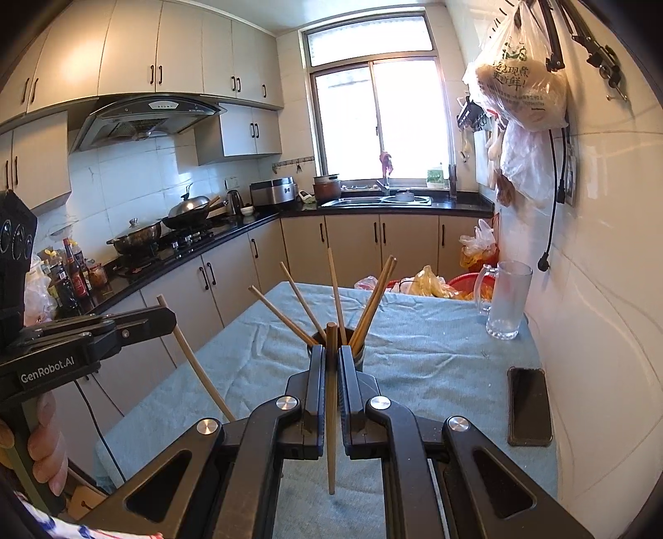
camera-to-surface at (312, 118) distance - 1.9 m.
depth of the surface at (464, 183) - 1.6 m.
the surface at (312, 118) to the surface at (240, 331) dist - 2.0 m.
shallower of the surface at (240, 331) and the surface at (282, 388) - The surface at (282, 388).
dist the surface at (235, 247) to the surface at (282, 388) - 1.2 m.
the surface at (235, 247) distance from lens - 1.4 m.
the surface at (389, 182) z distance from camera - 1.9 m.
